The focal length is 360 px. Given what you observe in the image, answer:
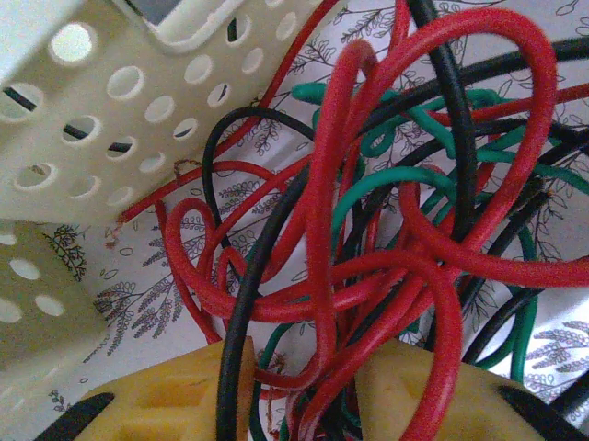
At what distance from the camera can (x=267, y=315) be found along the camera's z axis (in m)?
0.066

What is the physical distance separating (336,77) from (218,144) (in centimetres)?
9.2

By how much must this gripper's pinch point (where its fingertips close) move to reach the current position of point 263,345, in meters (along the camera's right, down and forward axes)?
(-0.013, 0.008, 0.027)

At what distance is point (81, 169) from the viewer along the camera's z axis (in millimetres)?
89

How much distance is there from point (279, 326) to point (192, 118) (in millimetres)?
72

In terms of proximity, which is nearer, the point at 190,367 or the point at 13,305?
the point at 190,367

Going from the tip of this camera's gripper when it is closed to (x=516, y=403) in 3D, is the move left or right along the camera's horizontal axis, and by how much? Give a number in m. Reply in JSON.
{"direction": "right", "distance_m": 0.034}

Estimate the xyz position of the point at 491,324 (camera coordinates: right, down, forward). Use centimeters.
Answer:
(5.5, 3.0, 10.2)

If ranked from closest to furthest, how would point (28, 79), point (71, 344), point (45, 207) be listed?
point (28, 79)
point (45, 207)
point (71, 344)

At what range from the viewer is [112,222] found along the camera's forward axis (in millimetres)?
121

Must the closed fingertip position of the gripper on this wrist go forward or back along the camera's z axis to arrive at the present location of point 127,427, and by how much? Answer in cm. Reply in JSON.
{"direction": "back", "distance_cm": 3.5}

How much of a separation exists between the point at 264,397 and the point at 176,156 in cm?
8.3

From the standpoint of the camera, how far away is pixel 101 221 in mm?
115

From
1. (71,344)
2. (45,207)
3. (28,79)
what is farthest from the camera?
(71,344)

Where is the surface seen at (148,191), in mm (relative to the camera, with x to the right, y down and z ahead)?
(-51, -10, 123)

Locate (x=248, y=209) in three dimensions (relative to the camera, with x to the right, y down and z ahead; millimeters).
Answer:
(-16, -4, 118)

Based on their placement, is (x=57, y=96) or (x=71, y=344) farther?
(x=71, y=344)

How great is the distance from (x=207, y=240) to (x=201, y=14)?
0.213 ft

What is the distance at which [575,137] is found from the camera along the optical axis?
91 millimetres

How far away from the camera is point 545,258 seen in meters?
0.111

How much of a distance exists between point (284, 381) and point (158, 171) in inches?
3.00

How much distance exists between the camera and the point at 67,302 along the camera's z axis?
0.390 feet

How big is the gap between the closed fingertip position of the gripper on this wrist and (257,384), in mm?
21

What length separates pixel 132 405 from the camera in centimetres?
6.1

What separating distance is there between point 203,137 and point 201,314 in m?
0.061

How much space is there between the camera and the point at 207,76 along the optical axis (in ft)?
0.320

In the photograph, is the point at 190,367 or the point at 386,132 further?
the point at 386,132
